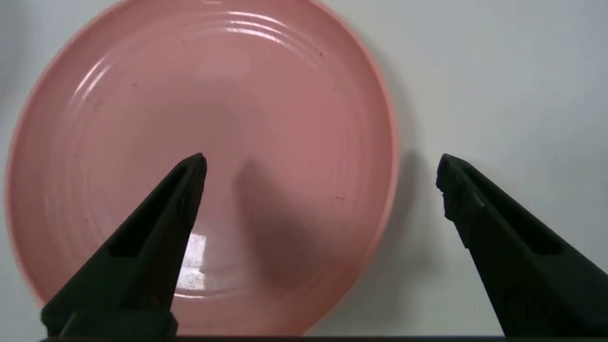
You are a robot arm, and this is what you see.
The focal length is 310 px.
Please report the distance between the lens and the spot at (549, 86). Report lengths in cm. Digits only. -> 14
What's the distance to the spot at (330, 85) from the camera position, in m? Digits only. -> 0.14
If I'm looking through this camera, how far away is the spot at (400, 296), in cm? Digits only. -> 13
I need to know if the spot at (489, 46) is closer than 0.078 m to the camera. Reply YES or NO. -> NO.
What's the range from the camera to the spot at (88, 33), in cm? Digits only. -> 15
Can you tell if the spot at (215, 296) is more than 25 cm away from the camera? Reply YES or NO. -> NO.
